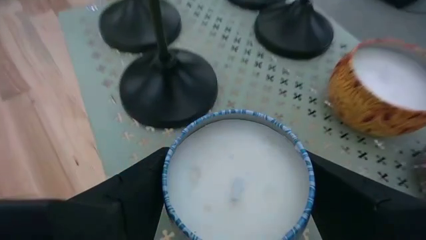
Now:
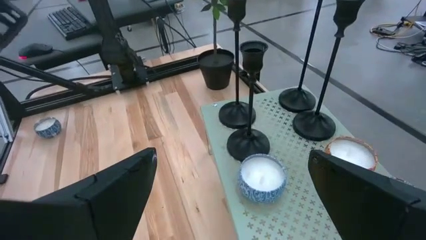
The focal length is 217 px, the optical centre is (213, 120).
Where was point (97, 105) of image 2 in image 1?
out of view
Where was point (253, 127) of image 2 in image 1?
[177, 44]
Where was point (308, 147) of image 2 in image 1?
[291, 73]
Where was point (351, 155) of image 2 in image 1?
[387, 78]
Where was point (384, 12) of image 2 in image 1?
out of view
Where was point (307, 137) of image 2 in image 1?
[286, 54]
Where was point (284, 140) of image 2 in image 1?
[244, 65]
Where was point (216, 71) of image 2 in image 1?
out of view
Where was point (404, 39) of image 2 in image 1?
out of view
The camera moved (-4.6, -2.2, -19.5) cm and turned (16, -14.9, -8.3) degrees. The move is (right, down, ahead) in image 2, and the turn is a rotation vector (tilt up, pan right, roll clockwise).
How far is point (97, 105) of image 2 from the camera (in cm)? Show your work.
Match in image 1: out of view, so can't triangulate
Depth ≈ 71.9 cm
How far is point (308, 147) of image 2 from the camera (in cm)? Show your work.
Match in image 1: (291, 73)
Lens distortion: small
With the camera's turn undone = (291, 73) rotated by (-16, 14.9, 8.3) degrees = (364, 150)
Shift in x = 364 - 308 = 56 px
Pixels from centre = 364 - 213 = 151 px
Depth = (focal length × move right - pixels from centre × move ahead) / shift = (217 × (-4.6) - 151 × (-19.5)) / 56 = (-998.2 - (-2944.5)) / 56 = 1946.3 / 56 = 34.8 cm
